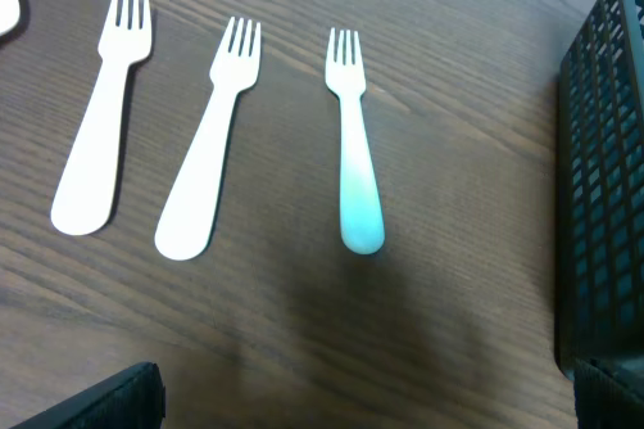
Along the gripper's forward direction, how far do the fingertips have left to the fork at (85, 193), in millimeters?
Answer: Something like 106 millimeters.
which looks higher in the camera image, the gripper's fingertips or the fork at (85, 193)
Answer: In the camera image, the fork at (85, 193) appears higher than the gripper's fingertips.
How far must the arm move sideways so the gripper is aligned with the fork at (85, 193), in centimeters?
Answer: I'd say 13.3 centimeters left.
